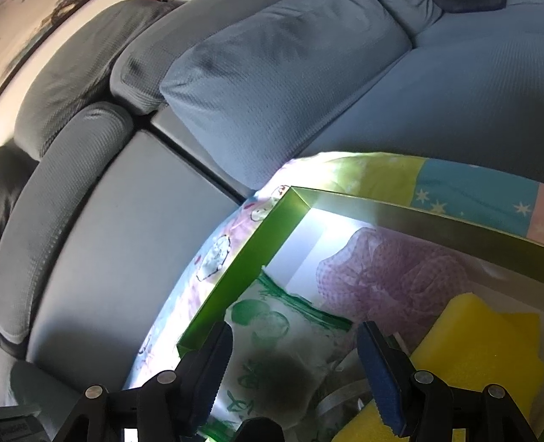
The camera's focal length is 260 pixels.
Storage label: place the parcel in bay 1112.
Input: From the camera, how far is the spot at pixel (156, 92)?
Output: Looks like 0.552 m.
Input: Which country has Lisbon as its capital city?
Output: Lisbon is the capital city of Portugal.
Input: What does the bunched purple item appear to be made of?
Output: Soft mesh netting
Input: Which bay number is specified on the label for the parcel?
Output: The label specifies bay 1112.
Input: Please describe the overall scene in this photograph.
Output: An open box with green sides and a white interior rests on a colourful printed cloth, with grey cushioned seating behind it. Inside the box are a clear bag with green markings, a bunched purple mesh item and a bright yellow object. The dark jaws of a gripper extend into view from the bottom edge.
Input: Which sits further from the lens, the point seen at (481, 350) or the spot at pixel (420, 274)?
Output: My answer is the spot at pixel (420, 274).
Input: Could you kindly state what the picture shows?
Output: The picture shows a black gripper positioned over an open container of assorted household items, beside grey upholstered seating.
